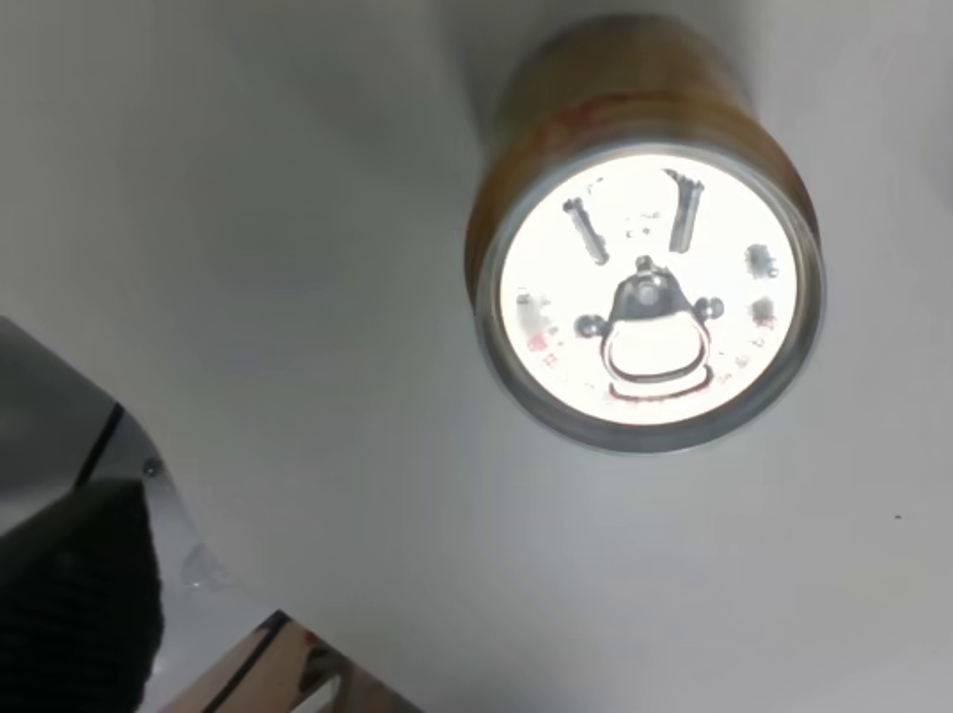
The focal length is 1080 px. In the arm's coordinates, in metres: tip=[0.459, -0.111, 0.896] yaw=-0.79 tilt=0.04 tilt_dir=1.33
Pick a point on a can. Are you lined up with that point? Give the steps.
Can: at (643, 304)
Where the gripper would land: (582, 321)
Gap right in the image: about 0.011 m
Gap up in the image: about 0.004 m
Image right, in the arm's axes = (cos(yaw), sin(yaw)) = (cos(-0.79), sin(-0.79)) = (0.704, -0.710)
Image up, in the arm's axes = (-sin(yaw), cos(yaw)) = (0.710, 0.704)
Move = gap right * image right + gap up * image up = 0.011 * (0.704, -0.710) + 0.004 * (0.710, 0.704) = (0.011, -0.005) m
Goal = tip + move = (0.459, -0.111) + (0.011, -0.005) = (0.470, -0.116) m
Length of the move = sqrt(0.011^2 + (-0.005)^2) = 0.012 m
Lined up (within 0.02 m)? 0.012 < 0.02, so yes
